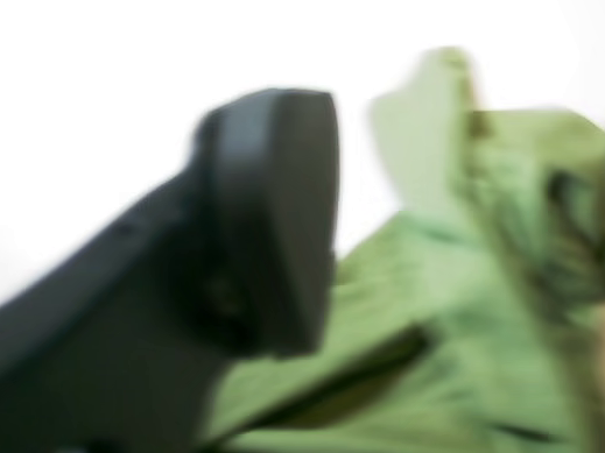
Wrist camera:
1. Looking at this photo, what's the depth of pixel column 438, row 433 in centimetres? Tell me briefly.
30.6 centimetres or so.
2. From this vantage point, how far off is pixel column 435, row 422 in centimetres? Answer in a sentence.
That's 31.0 centimetres.
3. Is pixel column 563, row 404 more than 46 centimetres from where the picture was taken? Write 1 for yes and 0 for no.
0
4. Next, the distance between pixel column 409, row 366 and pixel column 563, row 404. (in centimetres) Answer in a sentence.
The distance is about 7.9 centimetres.
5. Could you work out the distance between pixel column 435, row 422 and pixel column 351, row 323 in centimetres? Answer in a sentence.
I'd say 6.6 centimetres.
